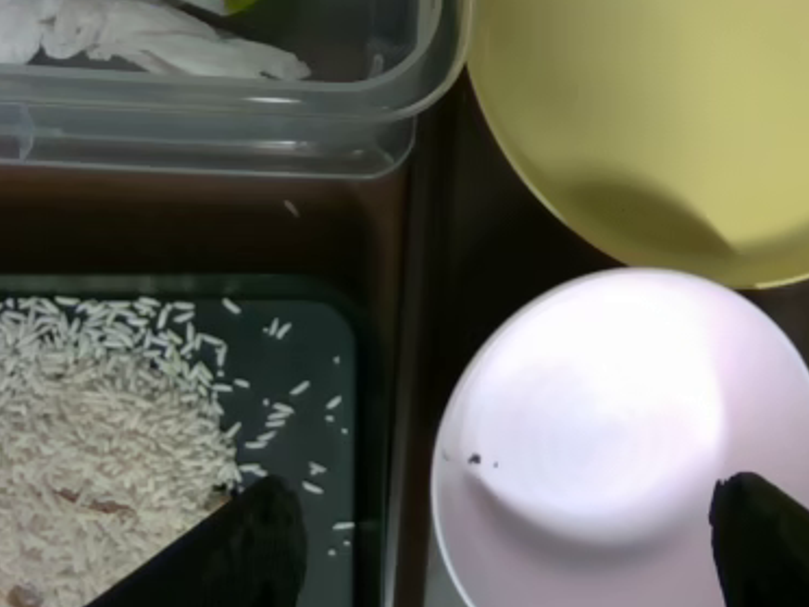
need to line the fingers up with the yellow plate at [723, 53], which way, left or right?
Right for the yellow plate at [723, 53].
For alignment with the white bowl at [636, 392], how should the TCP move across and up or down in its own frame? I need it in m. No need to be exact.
The in-plane displacement from the gripper axis to the white bowl at [636, 392] amounts to 0.05 metres right and 0.08 metres down.
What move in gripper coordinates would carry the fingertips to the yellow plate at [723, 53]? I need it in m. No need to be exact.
Shift 0.08 metres right, 0.03 metres up and 0.19 metres forward.
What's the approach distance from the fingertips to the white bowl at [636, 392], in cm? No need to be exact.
About 13 centimetres.
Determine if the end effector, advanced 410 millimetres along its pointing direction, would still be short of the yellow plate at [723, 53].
no
